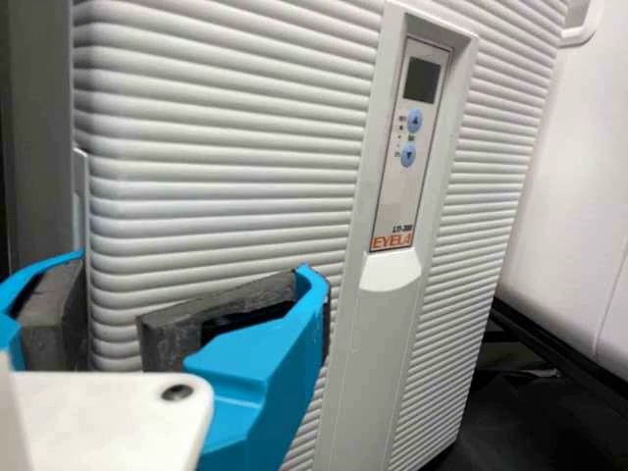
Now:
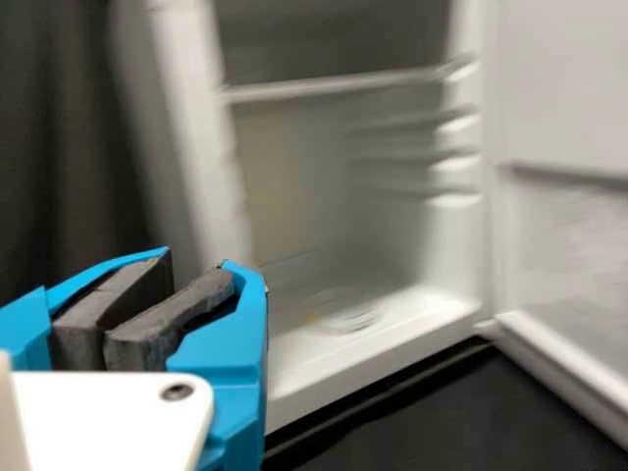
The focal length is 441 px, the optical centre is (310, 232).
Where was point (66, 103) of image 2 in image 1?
out of view
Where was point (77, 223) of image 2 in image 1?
out of view
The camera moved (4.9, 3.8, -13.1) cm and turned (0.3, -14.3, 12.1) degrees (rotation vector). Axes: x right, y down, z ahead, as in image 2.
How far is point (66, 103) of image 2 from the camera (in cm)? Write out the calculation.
Match in image 1: out of view, so can't triangulate
Depth ≈ 51.7 cm
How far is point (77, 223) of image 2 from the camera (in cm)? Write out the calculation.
Match in image 1: out of view, so can't triangulate
Depth ≈ 53.8 cm
